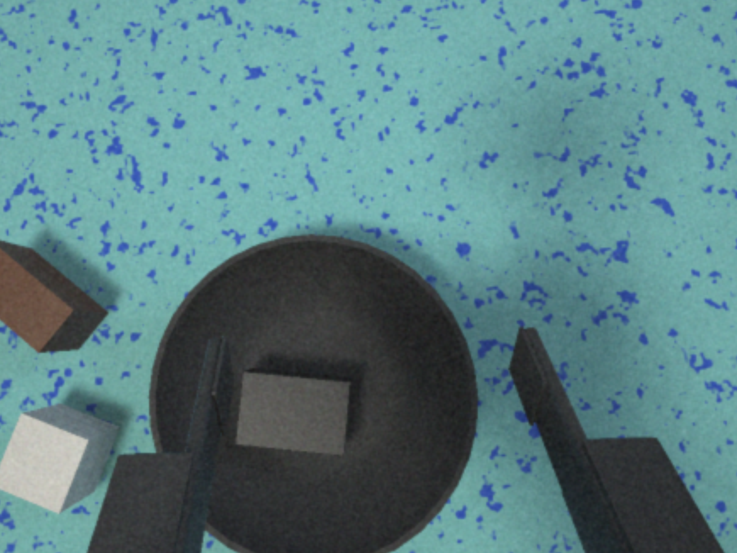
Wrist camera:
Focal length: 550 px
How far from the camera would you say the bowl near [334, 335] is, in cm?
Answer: 27.7 cm
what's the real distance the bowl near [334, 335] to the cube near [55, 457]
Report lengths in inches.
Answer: 5.5 in
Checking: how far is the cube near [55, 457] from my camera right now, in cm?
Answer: 23.8 cm
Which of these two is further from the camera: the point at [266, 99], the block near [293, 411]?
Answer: the point at [266, 99]
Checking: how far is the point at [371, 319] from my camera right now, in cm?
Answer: 27.5 cm
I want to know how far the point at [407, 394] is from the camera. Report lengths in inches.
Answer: 10.7 in
